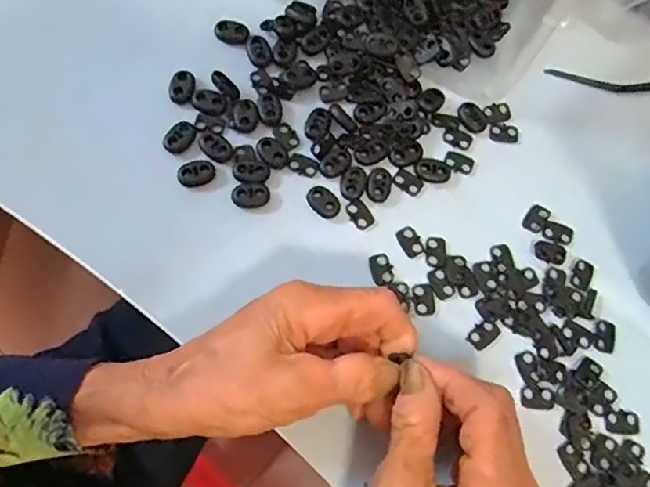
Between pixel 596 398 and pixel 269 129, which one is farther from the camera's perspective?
pixel 269 129

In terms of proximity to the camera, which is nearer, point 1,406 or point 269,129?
point 1,406

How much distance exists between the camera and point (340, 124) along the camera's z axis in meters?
0.352

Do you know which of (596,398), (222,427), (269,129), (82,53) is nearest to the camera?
(222,427)

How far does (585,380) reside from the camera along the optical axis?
0.314 m

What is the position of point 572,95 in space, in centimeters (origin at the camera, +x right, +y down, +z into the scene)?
(16.4, -9.8, 37.4)

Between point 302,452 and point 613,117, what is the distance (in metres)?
0.288

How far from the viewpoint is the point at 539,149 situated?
361mm

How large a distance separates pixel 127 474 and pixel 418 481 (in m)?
0.291

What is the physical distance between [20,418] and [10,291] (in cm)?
79.6

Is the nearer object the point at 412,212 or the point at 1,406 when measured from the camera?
the point at 1,406

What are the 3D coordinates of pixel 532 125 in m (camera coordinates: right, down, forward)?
(0.134, -0.076, 0.366)

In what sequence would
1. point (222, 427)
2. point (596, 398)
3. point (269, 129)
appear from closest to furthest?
1. point (222, 427)
2. point (596, 398)
3. point (269, 129)

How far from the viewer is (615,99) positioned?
1.233 ft

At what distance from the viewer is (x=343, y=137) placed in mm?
350

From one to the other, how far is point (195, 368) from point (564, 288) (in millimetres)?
216

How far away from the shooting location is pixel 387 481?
241 millimetres

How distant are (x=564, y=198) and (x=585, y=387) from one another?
4.50 inches

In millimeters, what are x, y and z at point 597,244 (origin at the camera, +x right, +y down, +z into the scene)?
(165, 1, 341)

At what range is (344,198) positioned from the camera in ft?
1.114

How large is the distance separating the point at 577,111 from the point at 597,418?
19.3 cm

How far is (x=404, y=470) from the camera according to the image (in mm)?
241

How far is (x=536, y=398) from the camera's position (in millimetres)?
311
